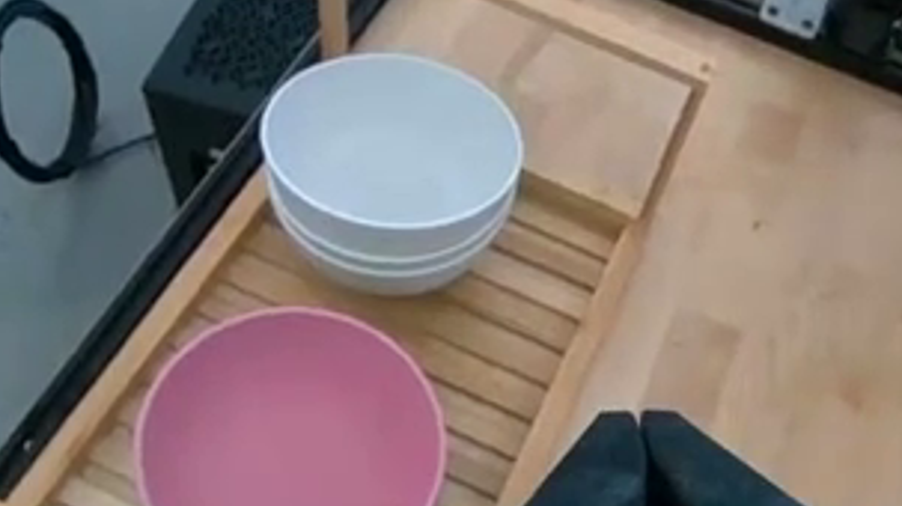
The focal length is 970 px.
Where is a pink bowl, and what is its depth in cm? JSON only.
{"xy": [290, 439], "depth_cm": 51.7}
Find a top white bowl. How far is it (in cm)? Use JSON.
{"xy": [388, 132], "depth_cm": 60.8}
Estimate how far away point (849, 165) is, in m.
0.770
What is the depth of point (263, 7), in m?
1.109
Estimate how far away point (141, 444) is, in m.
0.457
